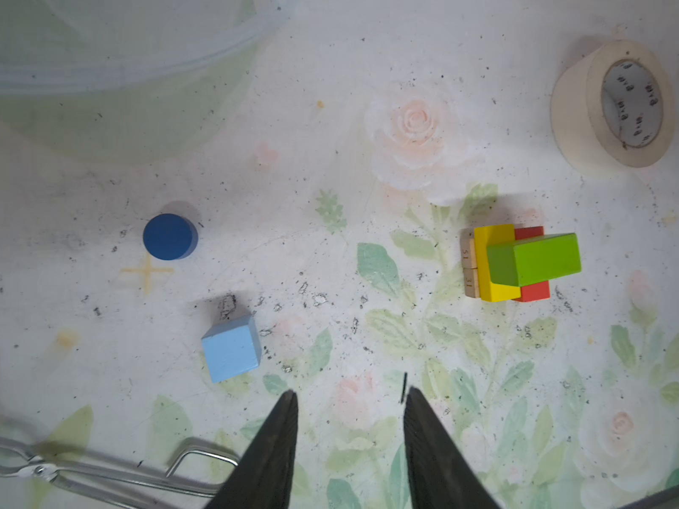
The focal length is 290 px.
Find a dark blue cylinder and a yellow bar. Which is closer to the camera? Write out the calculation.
Dark blue cylinder: pixel (170, 236), depth ≈ 19.7 cm
Yellow bar: pixel (491, 238), depth ≈ 24.0 cm
Comparison: 19.7 < 24.0
Answer: dark blue cylinder
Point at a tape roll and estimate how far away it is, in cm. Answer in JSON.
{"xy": [573, 110], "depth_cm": 27.3}
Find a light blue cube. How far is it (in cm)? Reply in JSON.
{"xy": [231, 348], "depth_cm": 19.0}
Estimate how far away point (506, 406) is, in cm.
27.3
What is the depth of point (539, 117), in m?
0.293
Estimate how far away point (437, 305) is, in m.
0.259
